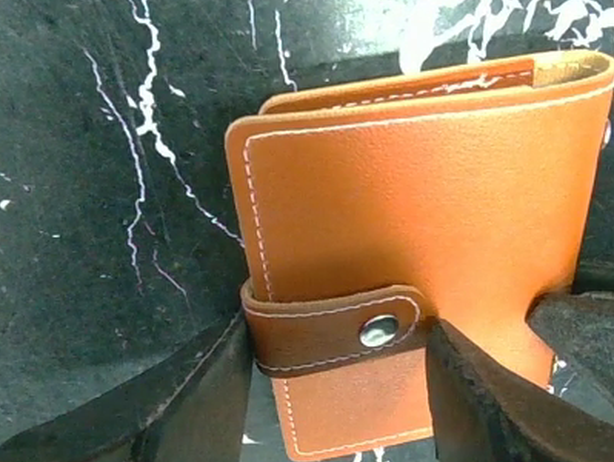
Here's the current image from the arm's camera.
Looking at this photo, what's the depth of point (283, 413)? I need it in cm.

15.4 centimeters

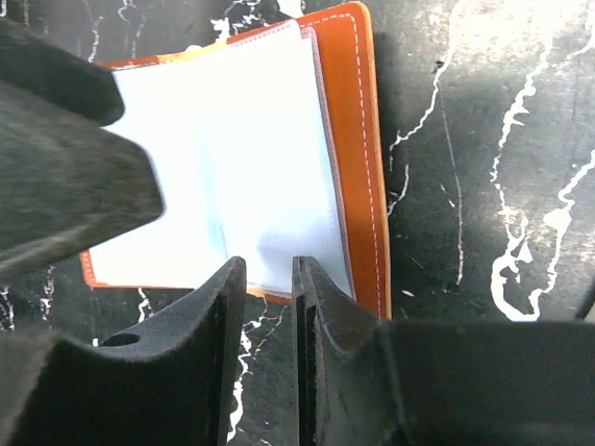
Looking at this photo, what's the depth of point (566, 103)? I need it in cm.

12.5 centimeters

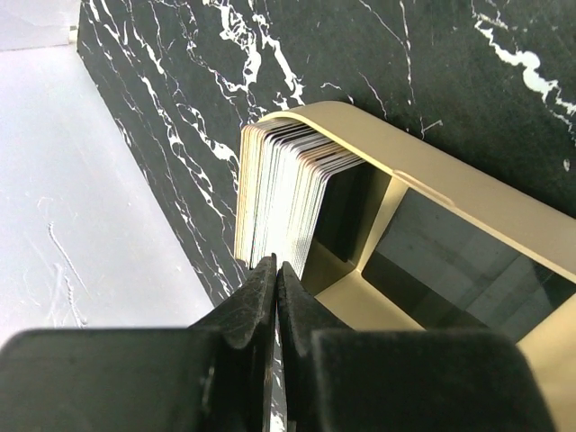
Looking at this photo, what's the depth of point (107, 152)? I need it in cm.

44.0 centimeters

